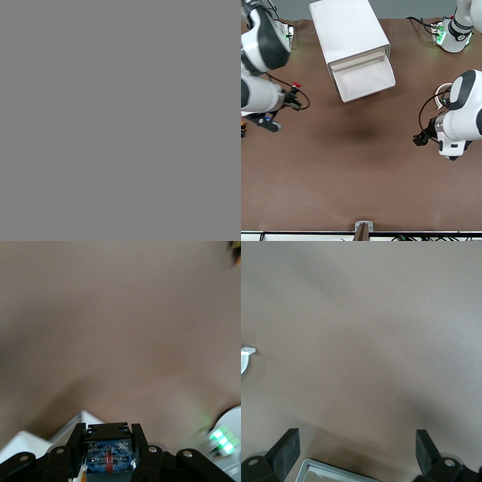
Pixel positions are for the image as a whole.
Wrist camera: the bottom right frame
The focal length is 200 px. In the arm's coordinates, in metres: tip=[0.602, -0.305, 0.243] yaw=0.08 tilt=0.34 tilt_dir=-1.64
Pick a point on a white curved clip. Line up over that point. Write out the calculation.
White curved clip: at (241, 363)
Where the gripper would land: (371, 345)
Offset right in the picture: about -0.264 m
Offset up in the picture: about -0.033 m
Picture right, in the arm's axes = (cos(yaw), sin(yaw)) = (cos(0.08), sin(0.08)) = (0.997, 0.080)
Picture up, in the arm's axes = (-sin(yaw), cos(yaw)) = (-0.080, 0.997)
Move = offset right * picture right + offset up * picture up = -0.264 * (0.997, 0.080) + (-0.033) * (-0.080, 0.997) = (-0.261, -0.054) m
Target = tip + move = (0.602, -0.305) + (-0.261, -0.054) = (0.341, -0.359) m
Distance to move = sqrt((-0.261)^2 + (-0.054)^2) = 0.267 m
Already lined up (within 0.02 m)? 0.267 >= 0.02, so no
